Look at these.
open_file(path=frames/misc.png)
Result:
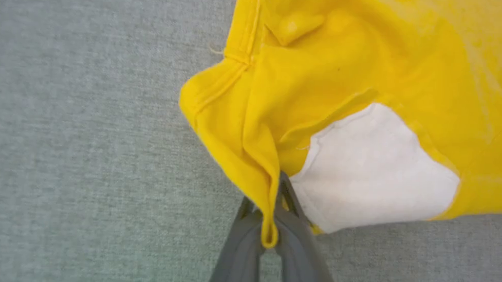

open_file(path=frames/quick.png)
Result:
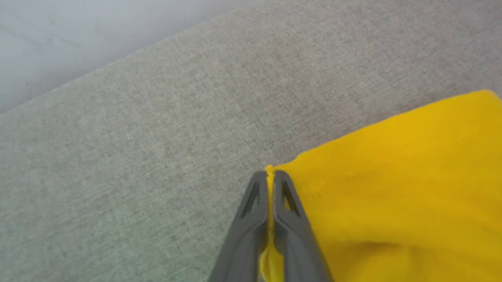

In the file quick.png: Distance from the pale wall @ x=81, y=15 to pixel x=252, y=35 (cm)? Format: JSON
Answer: {"result_cm": 15.0}
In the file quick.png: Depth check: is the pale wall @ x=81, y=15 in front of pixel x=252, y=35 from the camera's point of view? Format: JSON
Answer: {"result": false}
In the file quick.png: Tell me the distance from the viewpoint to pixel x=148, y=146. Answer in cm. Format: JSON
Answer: {"result_cm": 12.0}
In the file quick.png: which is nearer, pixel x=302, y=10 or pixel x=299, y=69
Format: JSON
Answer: {"result": "pixel x=299, y=69"}
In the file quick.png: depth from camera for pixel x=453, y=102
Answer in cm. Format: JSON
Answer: {"result_cm": 11.6}
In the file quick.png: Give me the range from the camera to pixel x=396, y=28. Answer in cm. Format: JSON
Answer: {"result_cm": 14.1}
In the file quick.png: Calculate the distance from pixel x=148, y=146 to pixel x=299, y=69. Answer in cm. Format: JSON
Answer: {"result_cm": 8.3}
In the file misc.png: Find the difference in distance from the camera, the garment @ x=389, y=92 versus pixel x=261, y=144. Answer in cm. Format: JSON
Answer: {"result_cm": 2.2}
